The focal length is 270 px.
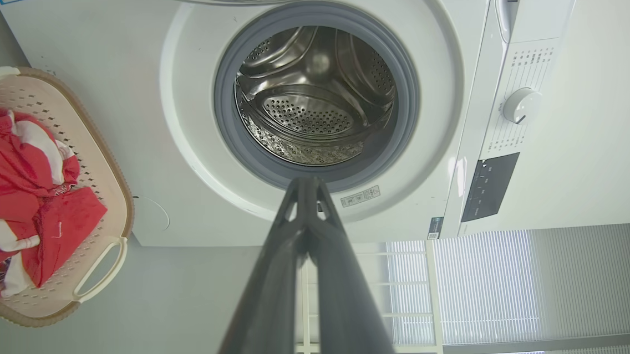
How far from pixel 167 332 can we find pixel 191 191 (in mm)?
526

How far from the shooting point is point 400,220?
1.874 ft

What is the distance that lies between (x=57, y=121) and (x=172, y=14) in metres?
0.240

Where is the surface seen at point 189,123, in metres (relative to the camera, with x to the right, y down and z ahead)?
(-0.225, -0.095, 0.483)

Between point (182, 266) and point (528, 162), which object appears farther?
point (182, 266)

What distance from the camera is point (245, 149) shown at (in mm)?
515

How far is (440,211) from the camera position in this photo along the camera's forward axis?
1.827 ft

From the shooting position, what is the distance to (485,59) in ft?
1.270

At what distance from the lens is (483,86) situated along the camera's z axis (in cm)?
41.0

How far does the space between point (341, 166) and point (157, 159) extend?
355 millimetres

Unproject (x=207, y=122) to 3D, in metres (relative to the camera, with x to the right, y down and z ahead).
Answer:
(-0.192, -0.098, 0.482)

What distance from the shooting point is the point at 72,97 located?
0.376m

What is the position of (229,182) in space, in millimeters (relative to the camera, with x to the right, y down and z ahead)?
(-174, 11, 556)

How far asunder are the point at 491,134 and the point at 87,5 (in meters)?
0.661

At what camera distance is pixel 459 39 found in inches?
14.70

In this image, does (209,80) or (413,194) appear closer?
(209,80)

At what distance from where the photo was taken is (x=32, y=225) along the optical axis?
0.389 meters

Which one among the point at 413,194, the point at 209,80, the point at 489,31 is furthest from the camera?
the point at 413,194

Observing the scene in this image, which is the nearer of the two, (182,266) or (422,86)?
(422,86)

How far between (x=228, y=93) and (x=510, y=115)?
1.534ft

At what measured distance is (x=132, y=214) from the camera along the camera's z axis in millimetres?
486

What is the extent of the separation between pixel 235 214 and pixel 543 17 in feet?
2.040

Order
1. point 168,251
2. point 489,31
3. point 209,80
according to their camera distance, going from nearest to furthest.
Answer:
point 489,31 → point 209,80 → point 168,251
